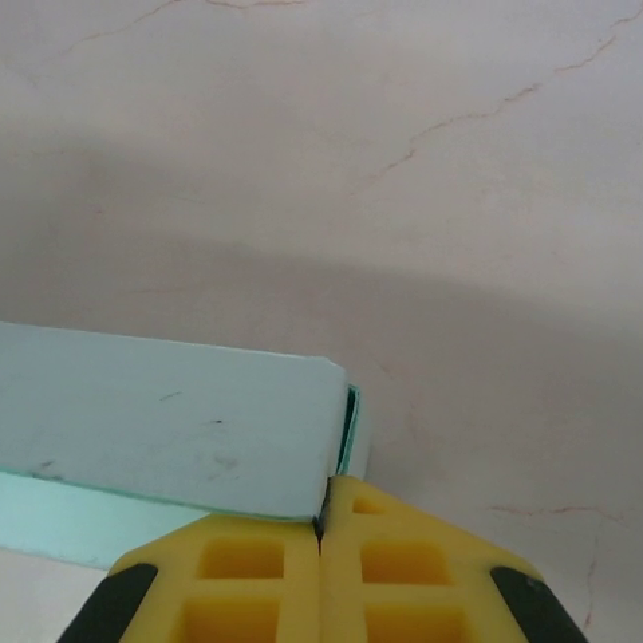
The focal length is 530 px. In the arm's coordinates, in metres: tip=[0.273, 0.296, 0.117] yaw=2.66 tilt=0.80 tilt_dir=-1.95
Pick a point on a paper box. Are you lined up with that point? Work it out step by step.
Paper box: at (117, 422)
Where the gripper would land if lowered vertically: (350, 506)
Offset right in the picture ~ -0.033 m
Offset up in the picture ~ 0.013 m
Picture right, in the arm's axes = (cos(yaw), sin(yaw)) = (cos(2.66), sin(2.66)) = (-0.886, 0.463)
Picture up, in the arm's axes = (-sin(yaw), cos(yaw)) = (-0.463, -0.886)
Move = offset right * picture right + offset up * picture up = -0.033 * (-0.886, 0.463) + 0.013 * (-0.463, -0.886) = (0.023, -0.027) m
Target = tip + move = (0.273, 0.296) + (0.023, -0.027) = (0.296, 0.269) m
Distance to move = sqrt(0.023**2 + (-0.027)**2) = 0.035 m
Lined up (within 0.02 m)? 0.035 >= 0.02, so no
